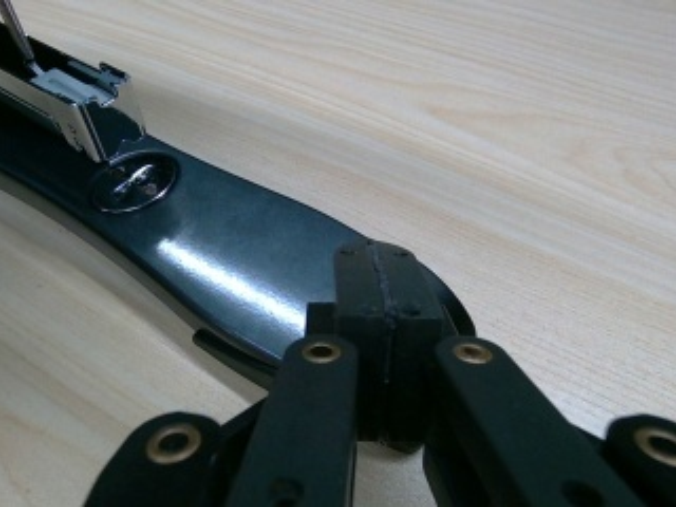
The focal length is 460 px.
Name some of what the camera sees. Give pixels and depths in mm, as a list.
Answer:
- stapler [201,254]: 121 mm

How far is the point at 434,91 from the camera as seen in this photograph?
206 mm

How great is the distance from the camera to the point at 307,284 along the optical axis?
0.097 m

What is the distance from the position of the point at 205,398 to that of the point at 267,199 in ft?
0.189

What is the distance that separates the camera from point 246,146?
176mm

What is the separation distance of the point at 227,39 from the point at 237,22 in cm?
1.9

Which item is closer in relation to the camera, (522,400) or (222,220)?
(522,400)

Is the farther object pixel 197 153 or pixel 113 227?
pixel 197 153

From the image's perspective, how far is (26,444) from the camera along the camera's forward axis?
0.104 m

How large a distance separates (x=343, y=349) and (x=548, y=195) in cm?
12.6

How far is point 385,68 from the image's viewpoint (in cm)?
21.6

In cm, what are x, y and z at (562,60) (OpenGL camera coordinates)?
(11.2, 9.6, -22.9)

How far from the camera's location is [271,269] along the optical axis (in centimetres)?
11.2

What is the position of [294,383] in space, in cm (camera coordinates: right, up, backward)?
(-0.6, -1.8, -6.3)

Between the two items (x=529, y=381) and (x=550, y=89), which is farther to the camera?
(x=550, y=89)

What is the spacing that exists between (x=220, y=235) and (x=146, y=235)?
0.79 inches

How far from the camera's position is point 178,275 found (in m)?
0.117

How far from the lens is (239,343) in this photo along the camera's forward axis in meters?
0.096
